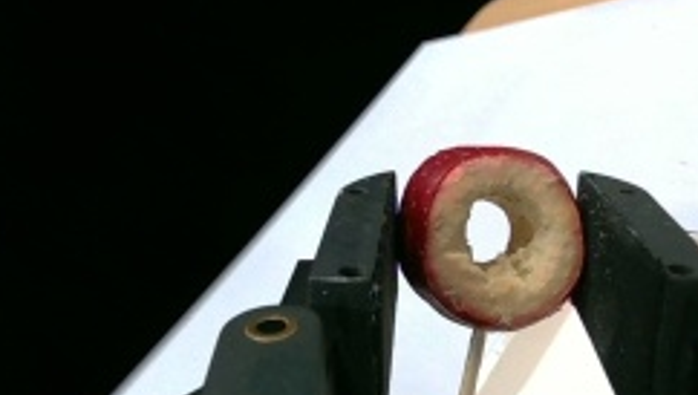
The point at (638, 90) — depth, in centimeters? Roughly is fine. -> 32 centimeters.
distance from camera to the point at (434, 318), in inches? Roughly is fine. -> 12 inches.
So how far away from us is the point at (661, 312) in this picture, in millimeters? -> 68 millimeters.
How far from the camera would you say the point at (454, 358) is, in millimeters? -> 277 millimeters.
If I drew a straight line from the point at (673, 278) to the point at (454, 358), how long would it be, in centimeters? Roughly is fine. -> 22 centimeters.
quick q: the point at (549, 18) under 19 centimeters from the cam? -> No.
